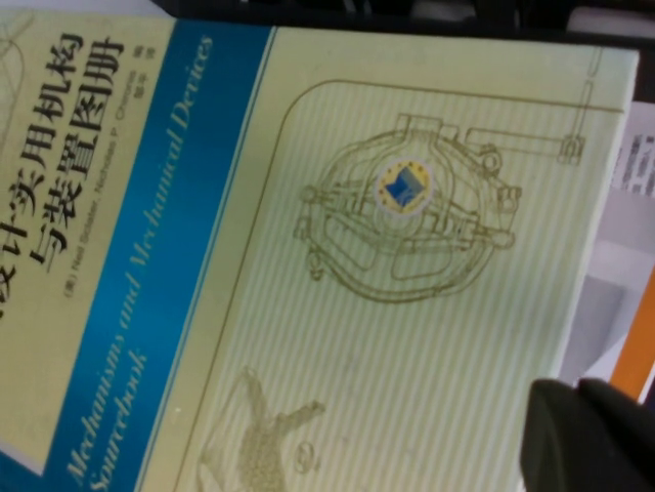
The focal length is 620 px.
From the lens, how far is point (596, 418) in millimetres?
98

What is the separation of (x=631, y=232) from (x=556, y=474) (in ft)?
0.33

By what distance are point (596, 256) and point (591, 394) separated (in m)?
0.08

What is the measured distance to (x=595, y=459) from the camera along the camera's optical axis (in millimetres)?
87

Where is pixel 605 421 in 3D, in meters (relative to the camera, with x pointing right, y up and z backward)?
(0.044, -0.025, -0.098)

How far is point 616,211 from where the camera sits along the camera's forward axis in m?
0.18

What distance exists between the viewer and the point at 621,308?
17.2 cm

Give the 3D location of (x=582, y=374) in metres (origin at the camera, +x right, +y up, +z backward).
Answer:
(0.071, -0.032, -0.174)

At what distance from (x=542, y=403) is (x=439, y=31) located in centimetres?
17.0

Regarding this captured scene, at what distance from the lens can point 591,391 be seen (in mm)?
109

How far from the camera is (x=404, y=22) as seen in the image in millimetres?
248

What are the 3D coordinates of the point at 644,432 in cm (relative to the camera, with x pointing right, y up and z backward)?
(4.8, -2.6, -9.5)

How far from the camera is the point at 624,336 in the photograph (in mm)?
171

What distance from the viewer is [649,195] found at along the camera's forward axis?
0.17 meters

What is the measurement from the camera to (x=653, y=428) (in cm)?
9.6
